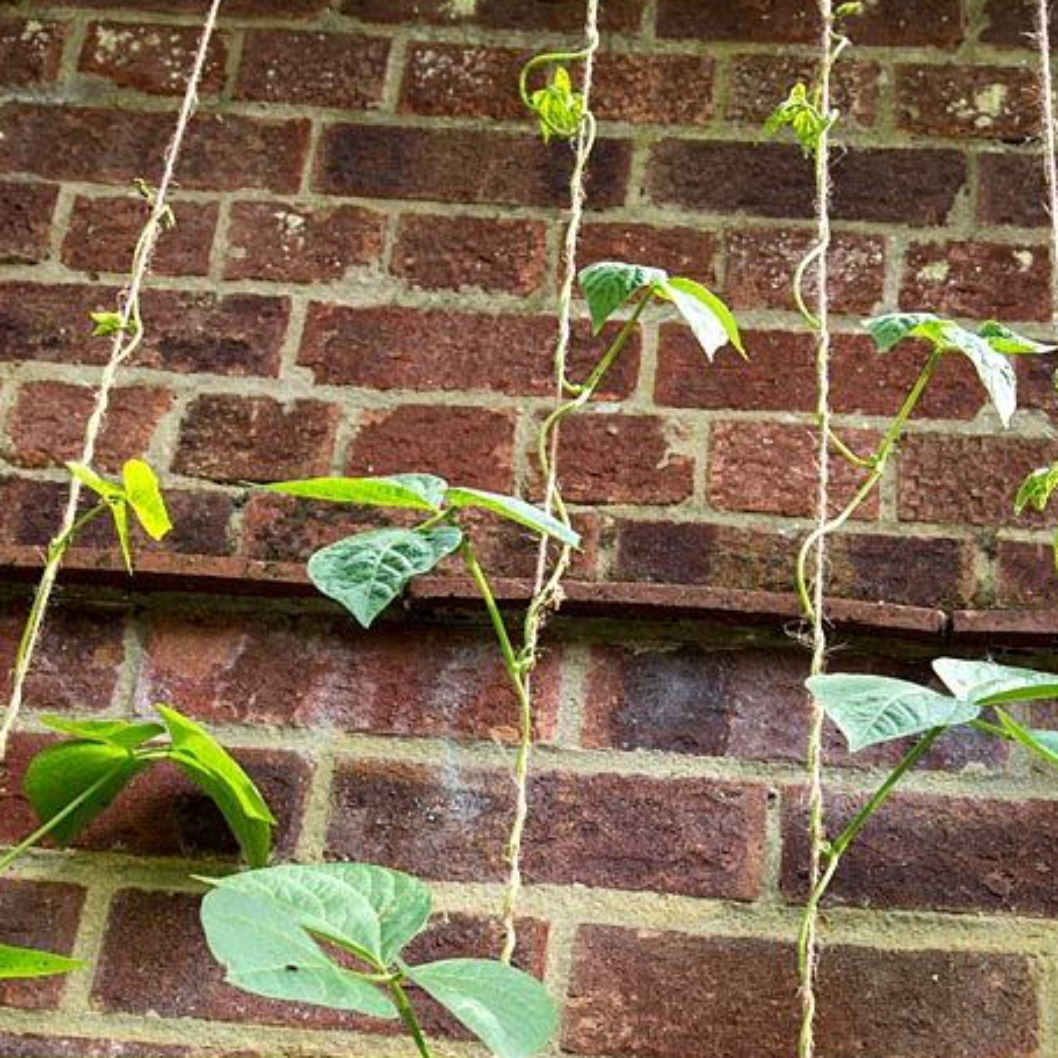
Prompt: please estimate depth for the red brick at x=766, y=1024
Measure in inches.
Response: 50.8 in.

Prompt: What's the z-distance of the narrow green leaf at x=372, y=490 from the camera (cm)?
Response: I'd estimate 119.2 cm.

